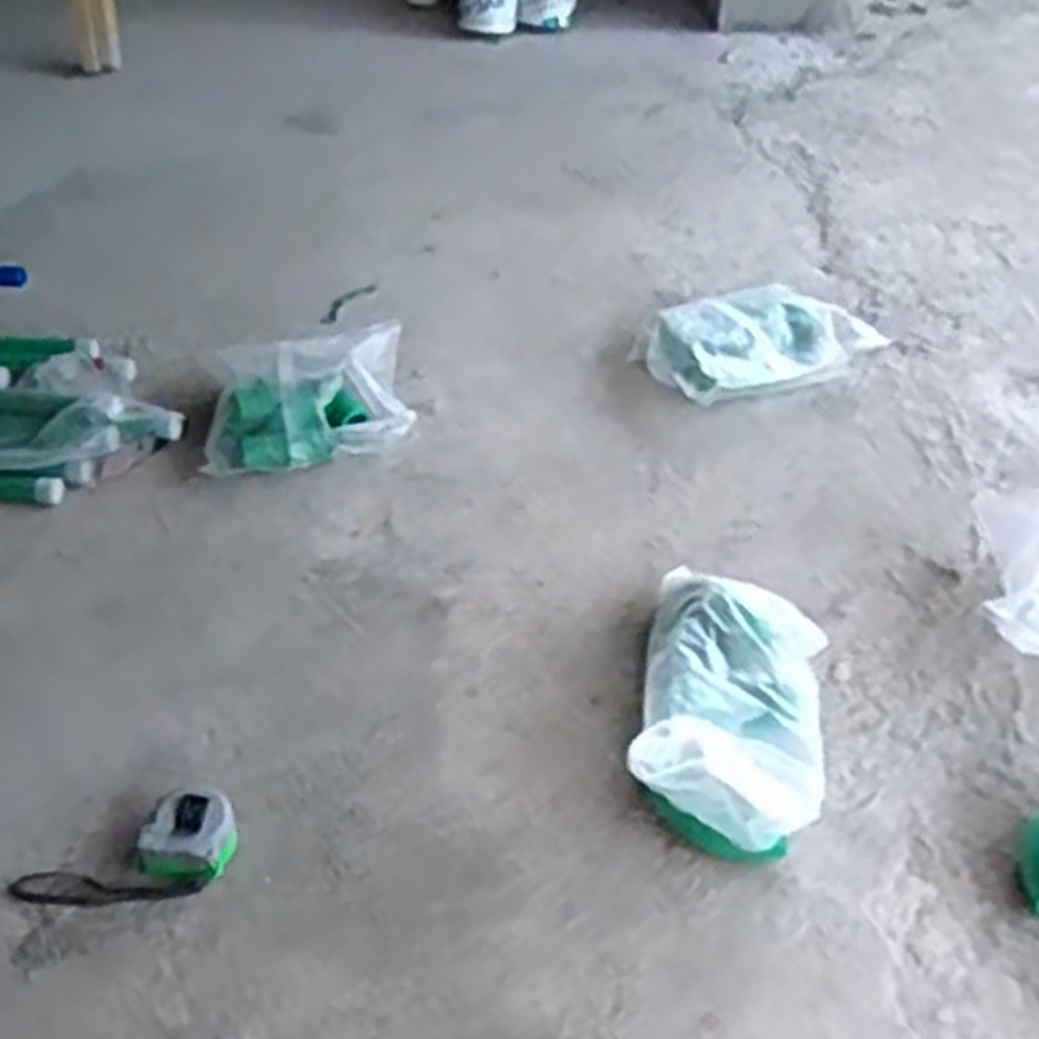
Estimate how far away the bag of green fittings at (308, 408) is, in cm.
119.5
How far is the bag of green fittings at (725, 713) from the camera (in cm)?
85.5
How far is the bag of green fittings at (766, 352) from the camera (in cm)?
121.3
